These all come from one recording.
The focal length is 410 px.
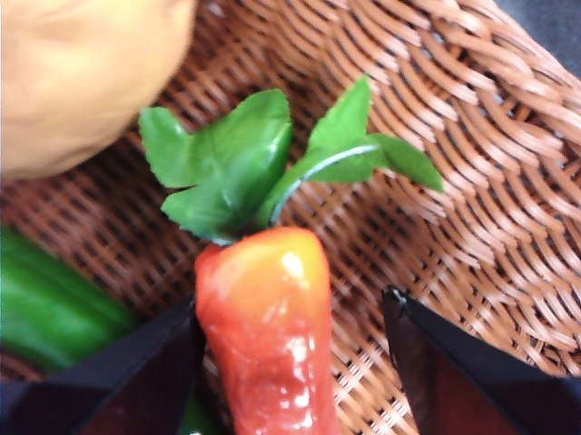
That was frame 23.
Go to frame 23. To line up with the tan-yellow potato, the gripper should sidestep left.
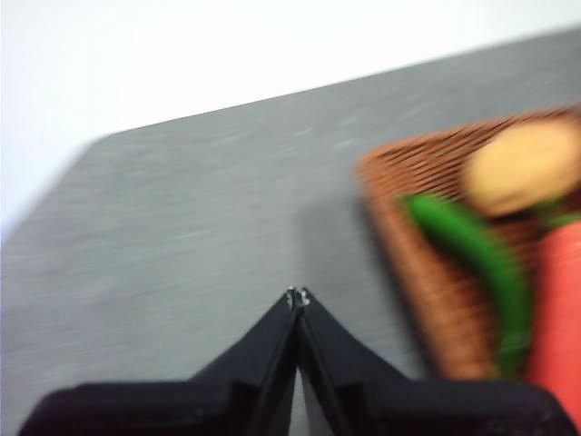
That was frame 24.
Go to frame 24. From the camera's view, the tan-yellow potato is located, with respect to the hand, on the right.
